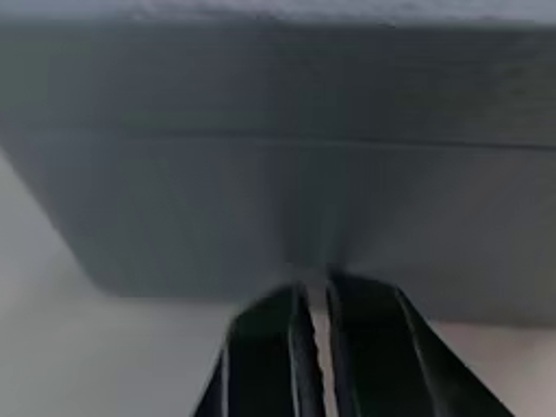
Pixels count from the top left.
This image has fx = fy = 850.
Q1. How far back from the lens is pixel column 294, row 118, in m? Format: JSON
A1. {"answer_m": 0.075}

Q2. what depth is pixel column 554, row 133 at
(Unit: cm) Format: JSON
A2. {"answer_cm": 7.2}

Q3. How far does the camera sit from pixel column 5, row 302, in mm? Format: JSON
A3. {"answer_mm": 110}

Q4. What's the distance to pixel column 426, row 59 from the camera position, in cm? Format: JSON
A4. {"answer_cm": 6.7}

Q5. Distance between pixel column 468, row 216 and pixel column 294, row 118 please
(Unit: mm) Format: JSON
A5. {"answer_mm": 22}

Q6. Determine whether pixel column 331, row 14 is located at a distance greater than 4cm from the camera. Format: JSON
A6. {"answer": true}

